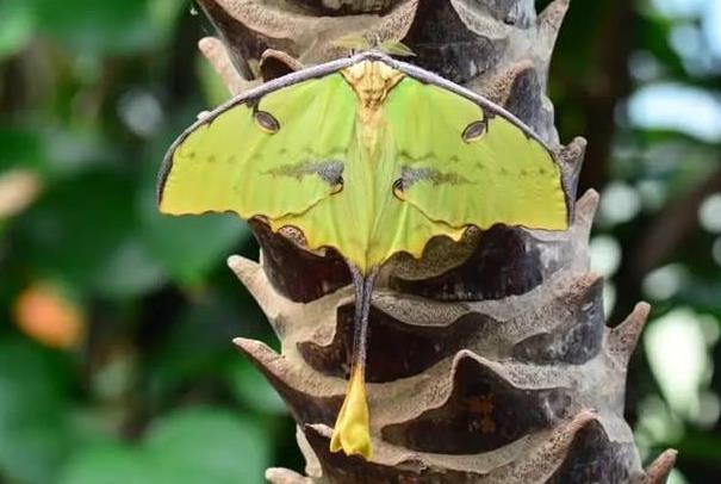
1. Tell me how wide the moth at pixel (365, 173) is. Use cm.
Approximately 11.0 cm
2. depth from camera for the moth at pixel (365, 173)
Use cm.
Approximately 58.3 cm
